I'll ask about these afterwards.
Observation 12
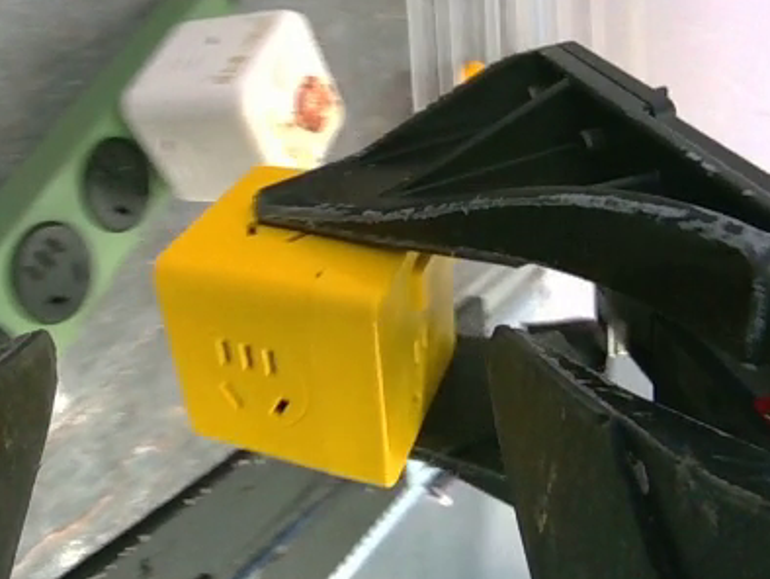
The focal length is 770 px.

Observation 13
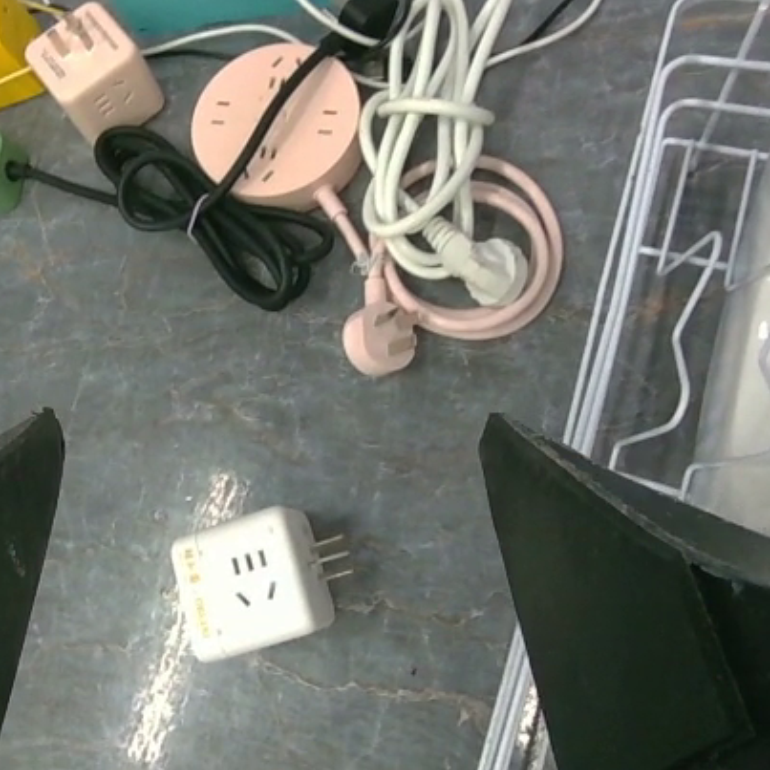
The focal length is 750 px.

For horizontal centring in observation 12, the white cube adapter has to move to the right.
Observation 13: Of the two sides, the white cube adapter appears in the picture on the left.
